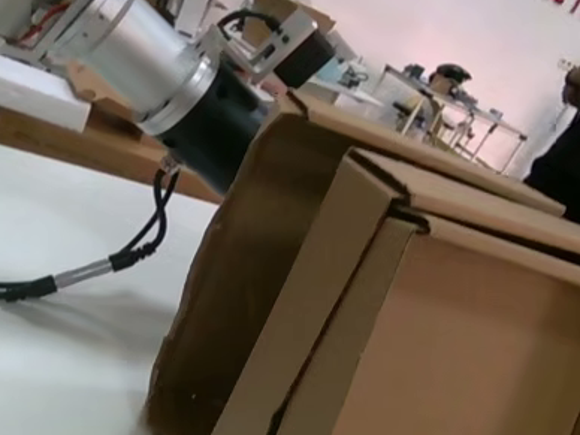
nearer the camera? the surface at <447, 33> or the surface at <302, 111>
the surface at <302, 111>
nearer the camera? the surface at <338, 377> or the surface at <145, 126>
the surface at <338, 377>
nearer the camera? the surface at <369, 395> or the surface at <328, 410>
the surface at <328, 410>
How far back from the lens is the surface at <565, 253> in cm?
30.7 centimetres
how far is it the surface at <447, 33> to the surface at <328, 410>
I need it in cm.
557.8 centimetres
How far from the surface at <338, 377> is the surface at <369, 395> in cm?
5.1 centimetres
